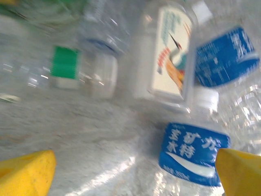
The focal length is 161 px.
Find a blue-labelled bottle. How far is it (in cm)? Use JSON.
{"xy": [191, 153], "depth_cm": 13.6}
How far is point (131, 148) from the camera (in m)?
0.175
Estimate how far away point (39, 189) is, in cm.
8.0
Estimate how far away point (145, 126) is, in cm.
18.3
